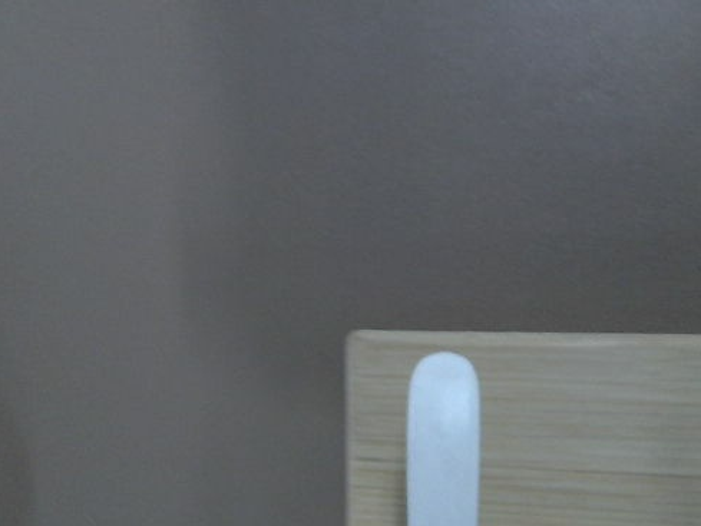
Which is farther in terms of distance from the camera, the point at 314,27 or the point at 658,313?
the point at 314,27

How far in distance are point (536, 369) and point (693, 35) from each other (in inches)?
4.95

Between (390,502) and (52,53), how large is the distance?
0.726 feet

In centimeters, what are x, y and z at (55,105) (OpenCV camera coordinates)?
(-12.0, -6.4, 27.5)

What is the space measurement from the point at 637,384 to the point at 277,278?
0.130 m

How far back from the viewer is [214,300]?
255 millimetres

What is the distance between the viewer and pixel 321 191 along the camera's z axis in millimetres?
247

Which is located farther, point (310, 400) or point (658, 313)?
point (310, 400)

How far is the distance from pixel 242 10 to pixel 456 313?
142 millimetres

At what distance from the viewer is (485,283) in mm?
232

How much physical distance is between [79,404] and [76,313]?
0.036m

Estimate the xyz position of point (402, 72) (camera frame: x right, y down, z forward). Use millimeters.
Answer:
(19, -70, 242)

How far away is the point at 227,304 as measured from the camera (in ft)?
0.832

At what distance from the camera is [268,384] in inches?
9.76

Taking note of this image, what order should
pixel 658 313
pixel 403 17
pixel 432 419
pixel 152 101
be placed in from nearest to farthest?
pixel 432 419, pixel 658 313, pixel 403 17, pixel 152 101

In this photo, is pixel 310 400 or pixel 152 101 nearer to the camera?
pixel 310 400

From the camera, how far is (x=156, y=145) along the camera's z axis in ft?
0.865

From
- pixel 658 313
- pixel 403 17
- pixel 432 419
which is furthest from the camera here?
pixel 403 17

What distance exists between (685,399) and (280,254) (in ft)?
0.480

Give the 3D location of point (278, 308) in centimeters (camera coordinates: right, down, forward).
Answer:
(-2.7, 1.7, 24.9)

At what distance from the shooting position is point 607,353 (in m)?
0.206

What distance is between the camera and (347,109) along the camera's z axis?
0.247 metres

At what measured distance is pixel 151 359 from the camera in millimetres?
260
